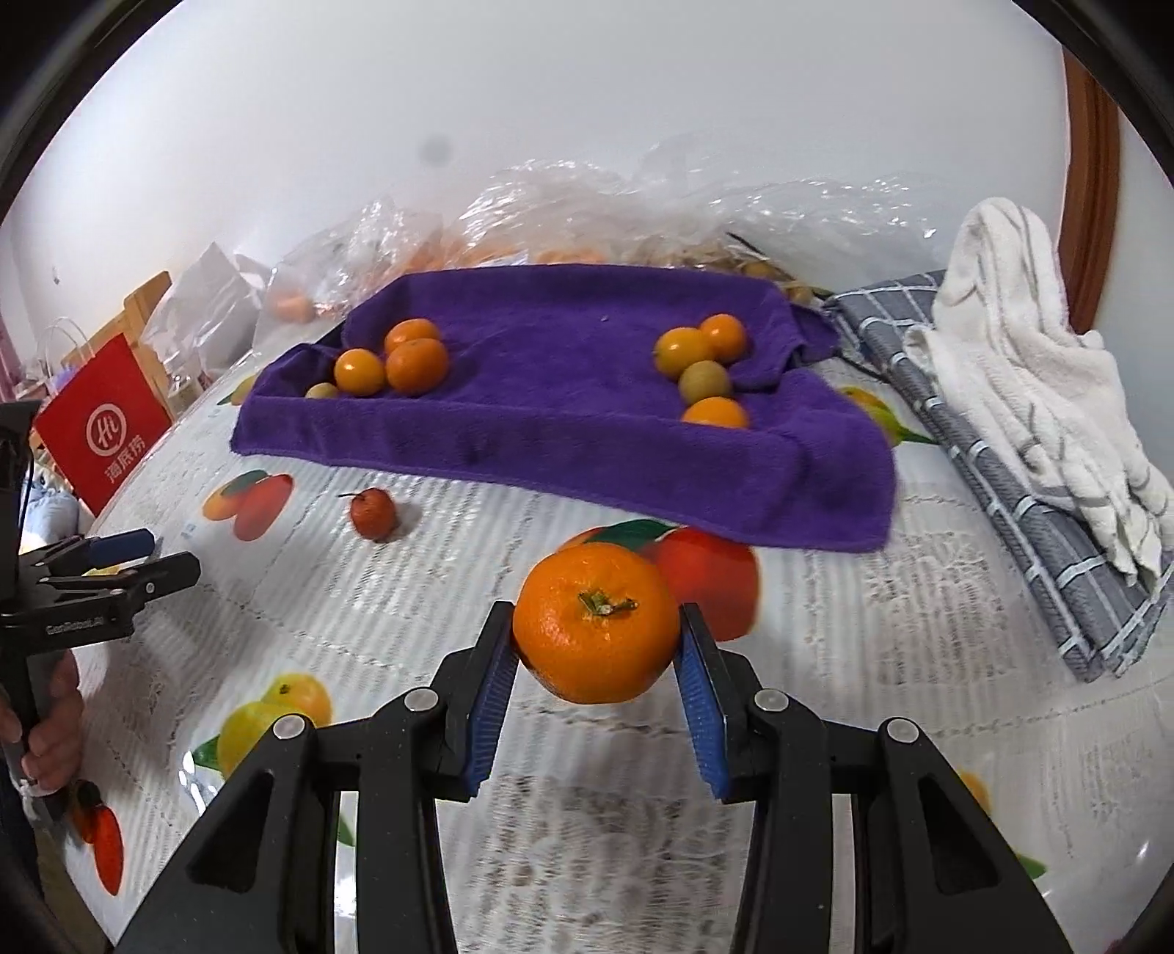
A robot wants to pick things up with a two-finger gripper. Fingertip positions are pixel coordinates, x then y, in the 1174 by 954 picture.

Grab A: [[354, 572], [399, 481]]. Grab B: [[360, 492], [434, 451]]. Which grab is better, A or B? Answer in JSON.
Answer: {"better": "A", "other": "misses"}

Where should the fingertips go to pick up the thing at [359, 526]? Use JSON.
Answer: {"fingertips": [[339, 547], [418, 498]]}

